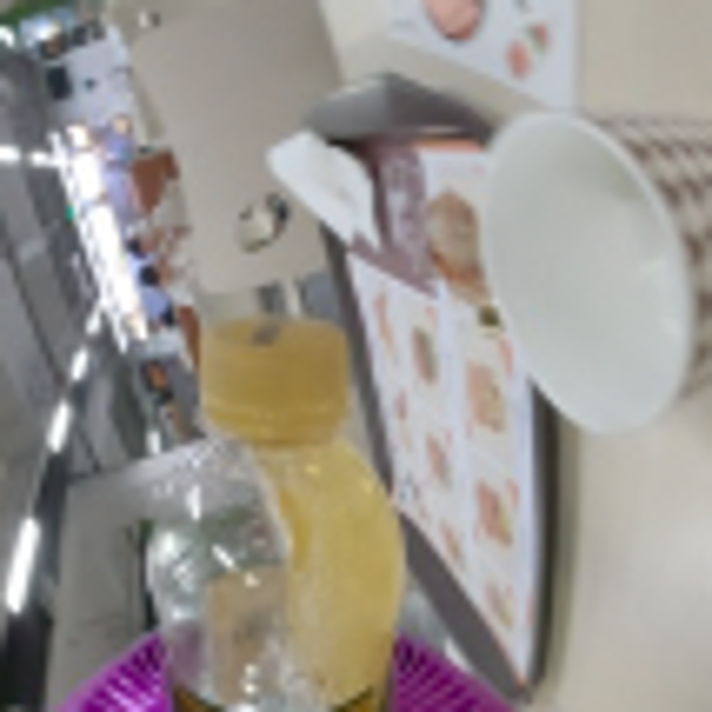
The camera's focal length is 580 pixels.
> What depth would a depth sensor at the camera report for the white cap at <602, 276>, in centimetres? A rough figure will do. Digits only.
14
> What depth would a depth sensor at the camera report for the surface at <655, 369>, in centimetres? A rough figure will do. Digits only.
12
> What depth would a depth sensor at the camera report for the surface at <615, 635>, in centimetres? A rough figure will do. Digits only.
25
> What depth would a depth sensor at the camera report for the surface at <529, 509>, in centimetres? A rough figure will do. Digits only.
31
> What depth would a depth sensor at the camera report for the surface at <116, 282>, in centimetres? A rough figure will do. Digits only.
747
